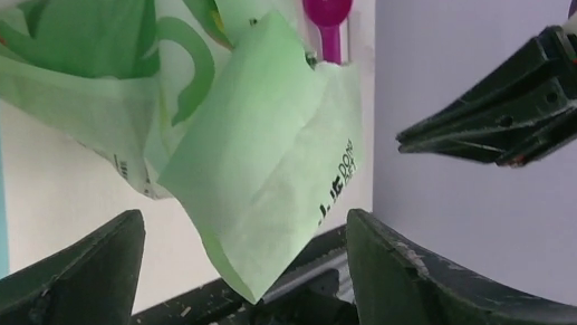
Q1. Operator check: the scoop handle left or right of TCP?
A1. Right.

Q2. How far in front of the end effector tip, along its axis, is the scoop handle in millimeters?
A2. Roughly 385 mm.

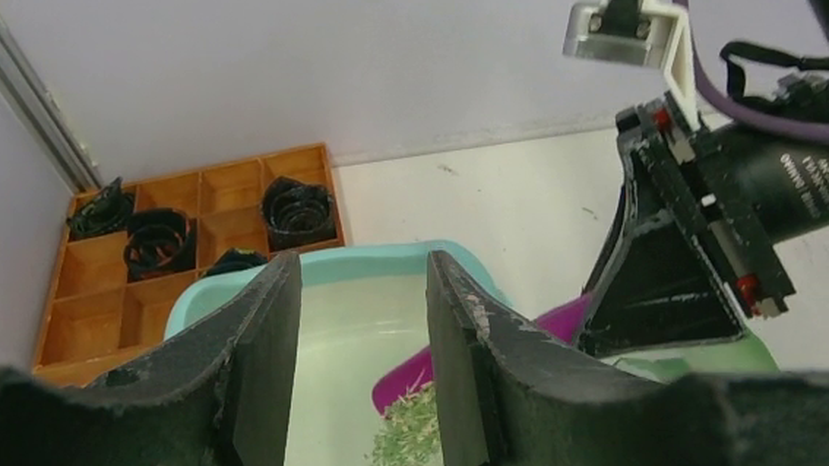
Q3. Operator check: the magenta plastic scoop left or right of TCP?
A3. Right.

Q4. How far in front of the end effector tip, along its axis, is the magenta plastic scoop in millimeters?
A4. Roughly 56 mm.

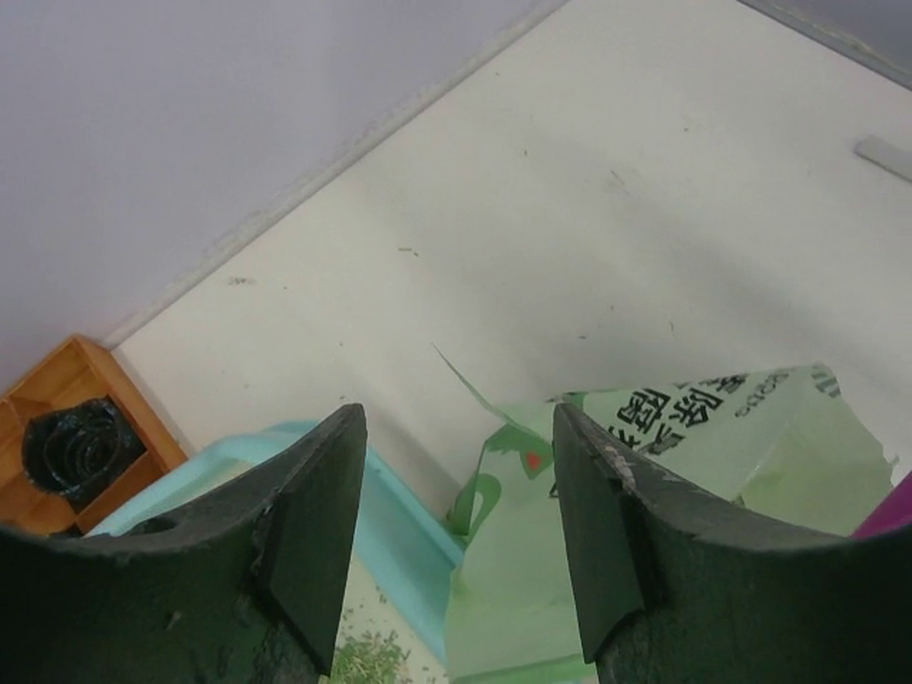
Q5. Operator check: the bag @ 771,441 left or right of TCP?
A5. Right.

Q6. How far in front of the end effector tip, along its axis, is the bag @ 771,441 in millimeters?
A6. Roughly 33 mm.

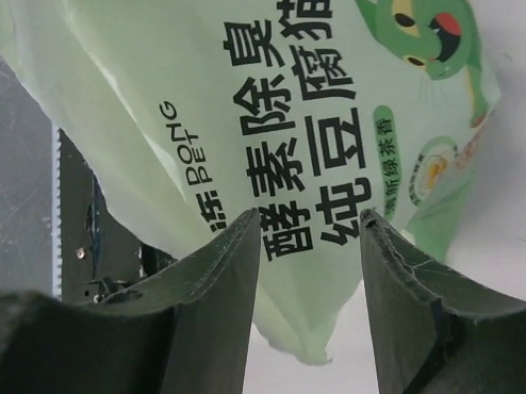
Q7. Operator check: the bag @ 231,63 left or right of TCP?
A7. Left.

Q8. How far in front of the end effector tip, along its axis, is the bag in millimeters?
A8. Roughly 59 mm.

